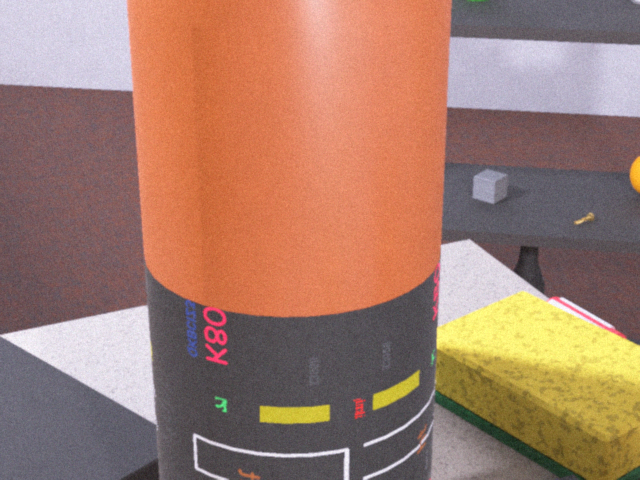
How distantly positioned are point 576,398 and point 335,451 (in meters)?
0.200

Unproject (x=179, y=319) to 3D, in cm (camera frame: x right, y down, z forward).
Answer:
(-3.9, 2.2, 34.1)

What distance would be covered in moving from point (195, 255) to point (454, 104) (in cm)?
305.0

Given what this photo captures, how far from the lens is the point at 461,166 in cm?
205.0

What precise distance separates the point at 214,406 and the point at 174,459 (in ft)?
0.107

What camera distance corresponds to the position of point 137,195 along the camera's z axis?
9.127 ft

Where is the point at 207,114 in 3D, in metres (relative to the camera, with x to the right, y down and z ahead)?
(-0.028, -0.031, 0.308)

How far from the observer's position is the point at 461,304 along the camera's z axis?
2.171 ft

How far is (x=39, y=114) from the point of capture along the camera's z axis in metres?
3.288

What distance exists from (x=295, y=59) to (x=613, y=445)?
266 mm

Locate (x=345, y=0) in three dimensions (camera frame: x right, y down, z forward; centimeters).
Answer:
(0.6, -5.8, 29.6)

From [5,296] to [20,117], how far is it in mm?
1044

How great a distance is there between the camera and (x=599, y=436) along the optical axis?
0.495m

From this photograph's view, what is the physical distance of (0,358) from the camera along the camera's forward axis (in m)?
0.548

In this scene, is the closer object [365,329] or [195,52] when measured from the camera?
[195,52]

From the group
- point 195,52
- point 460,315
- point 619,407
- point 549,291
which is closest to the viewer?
point 195,52

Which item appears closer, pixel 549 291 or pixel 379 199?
pixel 379 199

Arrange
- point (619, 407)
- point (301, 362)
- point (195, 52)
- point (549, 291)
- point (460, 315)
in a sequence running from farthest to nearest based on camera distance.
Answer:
point (549, 291) → point (460, 315) → point (619, 407) → point (301, 362) → point (195, 52)

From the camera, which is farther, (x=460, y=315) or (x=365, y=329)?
(x=460, y=315)

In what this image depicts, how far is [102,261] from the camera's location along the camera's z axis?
8.115 feet

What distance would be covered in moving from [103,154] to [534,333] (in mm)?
2541

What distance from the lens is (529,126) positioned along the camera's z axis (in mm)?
3192

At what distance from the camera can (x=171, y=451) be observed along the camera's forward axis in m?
0.368
